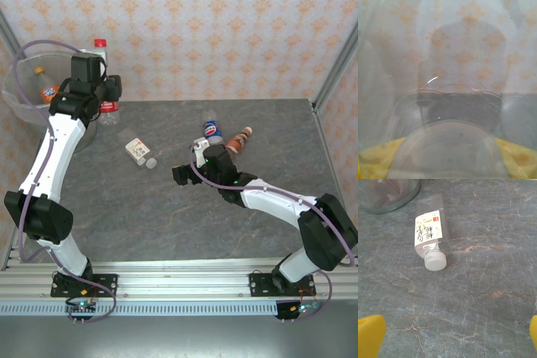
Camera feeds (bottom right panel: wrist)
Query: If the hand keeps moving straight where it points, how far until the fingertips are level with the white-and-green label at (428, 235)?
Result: Still 8.2 inches.
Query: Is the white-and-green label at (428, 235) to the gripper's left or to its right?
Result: Hmm, left.
